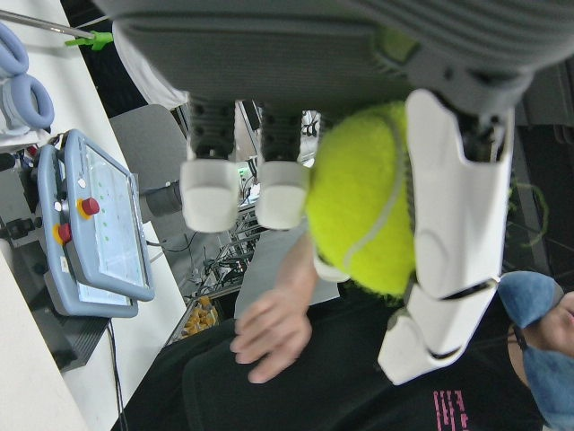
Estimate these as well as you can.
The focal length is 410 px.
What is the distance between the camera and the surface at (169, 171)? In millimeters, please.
Measured from the camera, the surface at (169, 171) is 1460 millimeters away.
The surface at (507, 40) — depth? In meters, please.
Seen from the camera, the surface at (507, 40) lies at a depth of 0.059 meters.
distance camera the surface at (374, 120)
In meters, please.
The distance from the camera to the surface at (374, 120) is 0.107 meters.
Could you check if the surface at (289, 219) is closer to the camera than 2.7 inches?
no
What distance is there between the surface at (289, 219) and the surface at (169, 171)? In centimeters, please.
The straight-line distance between the surface at (289, 219) and the surface at (169, 171) is 137.9 centimeters.
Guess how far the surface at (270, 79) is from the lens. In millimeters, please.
Seen from the camera, the surface at (270, 79) lies at a depth of 97 millimeters.
